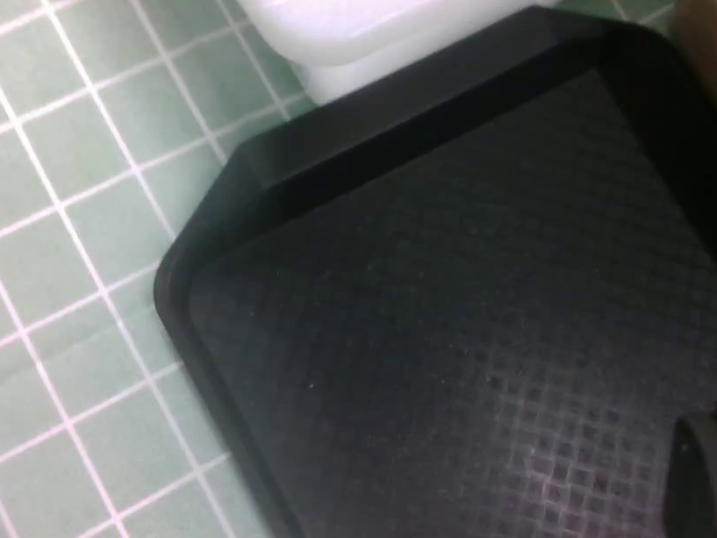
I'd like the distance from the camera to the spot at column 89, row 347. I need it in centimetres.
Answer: It's about 39.0 centimetres away.
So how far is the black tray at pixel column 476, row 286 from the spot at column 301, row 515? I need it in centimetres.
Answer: Around 13.9 centimetres, point to point.
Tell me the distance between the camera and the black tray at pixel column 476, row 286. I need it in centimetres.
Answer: About 40.3 centimetres.
